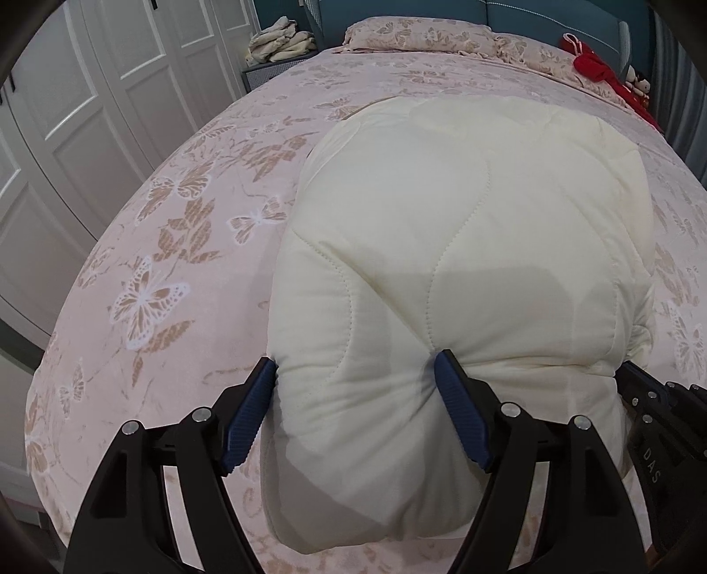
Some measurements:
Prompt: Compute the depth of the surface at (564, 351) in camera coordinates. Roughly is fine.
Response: Approximately 9 cm.

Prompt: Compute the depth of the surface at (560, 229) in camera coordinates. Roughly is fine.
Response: Approximately 10 cm.

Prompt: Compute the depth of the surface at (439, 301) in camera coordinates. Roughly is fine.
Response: Approximately 11 cm.

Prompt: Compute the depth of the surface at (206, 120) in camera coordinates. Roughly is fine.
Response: Approximately 108 cm.

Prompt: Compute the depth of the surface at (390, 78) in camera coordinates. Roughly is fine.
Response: Approximately 52 cm.

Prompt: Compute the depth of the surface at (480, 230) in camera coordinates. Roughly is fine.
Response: Approximately 11 cm.

